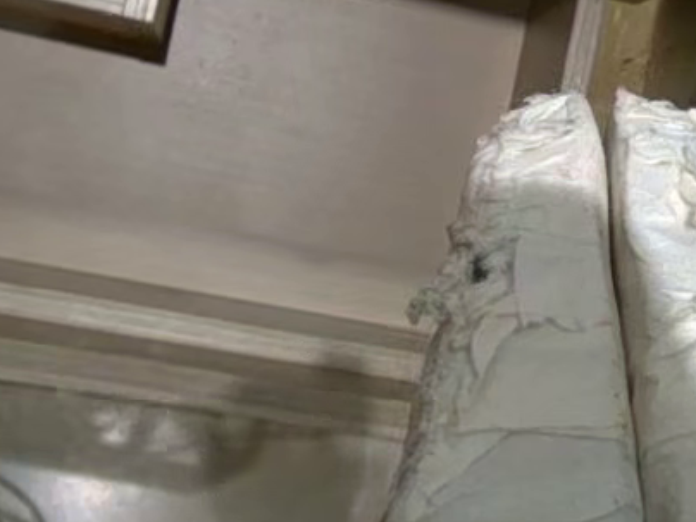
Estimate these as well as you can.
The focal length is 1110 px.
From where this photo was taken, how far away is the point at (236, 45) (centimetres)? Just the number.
73
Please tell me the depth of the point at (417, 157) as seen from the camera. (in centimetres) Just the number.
75
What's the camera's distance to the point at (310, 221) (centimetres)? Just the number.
74
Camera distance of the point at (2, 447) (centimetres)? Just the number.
99
